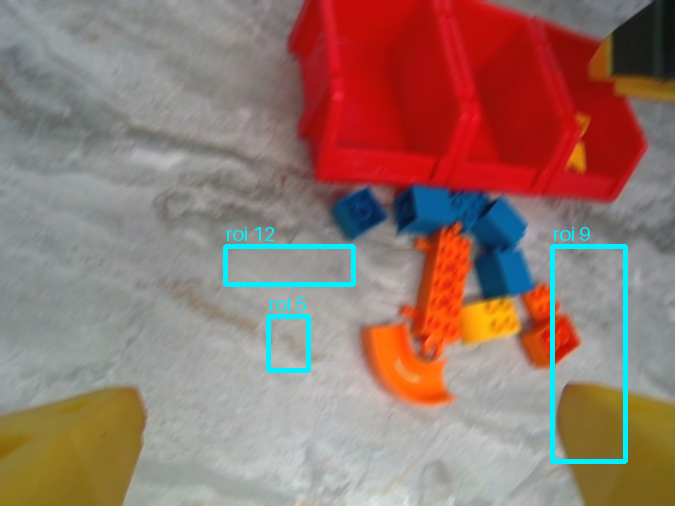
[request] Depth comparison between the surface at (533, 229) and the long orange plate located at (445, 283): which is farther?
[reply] the surface at (533, 229)
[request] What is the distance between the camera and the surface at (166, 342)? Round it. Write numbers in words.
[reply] twenty-six centimetres
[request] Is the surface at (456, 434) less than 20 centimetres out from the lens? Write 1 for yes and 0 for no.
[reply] 0
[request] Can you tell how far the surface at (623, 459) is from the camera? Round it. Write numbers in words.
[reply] seven centimetres
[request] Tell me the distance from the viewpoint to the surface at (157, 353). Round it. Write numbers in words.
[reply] twenty-six centimetres
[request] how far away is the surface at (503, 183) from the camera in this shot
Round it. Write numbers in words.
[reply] thirty-nine centimetres
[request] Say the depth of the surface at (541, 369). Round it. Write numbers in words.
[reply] thirty-eight centimetres
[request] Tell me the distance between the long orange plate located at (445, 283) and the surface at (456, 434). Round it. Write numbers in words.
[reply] twelve centimetres
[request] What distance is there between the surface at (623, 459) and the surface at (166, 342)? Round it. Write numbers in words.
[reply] twenty-five centimetres
